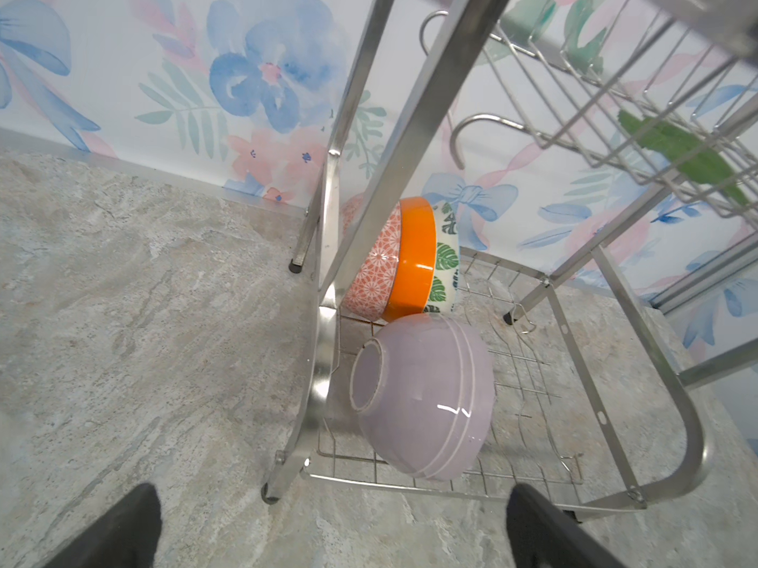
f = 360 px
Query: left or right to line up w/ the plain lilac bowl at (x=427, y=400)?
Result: Right.
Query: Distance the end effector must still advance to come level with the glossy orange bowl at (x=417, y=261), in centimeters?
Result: About 21cm.
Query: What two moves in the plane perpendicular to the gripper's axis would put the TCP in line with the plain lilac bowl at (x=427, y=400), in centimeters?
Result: 6cm to the right and 7cm down.
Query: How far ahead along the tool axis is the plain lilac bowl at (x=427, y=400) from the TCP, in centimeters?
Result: About 11cm.
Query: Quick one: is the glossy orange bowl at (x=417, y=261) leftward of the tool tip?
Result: No.
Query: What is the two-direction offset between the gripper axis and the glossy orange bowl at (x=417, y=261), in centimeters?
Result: 7cm to the right and 2cm down.
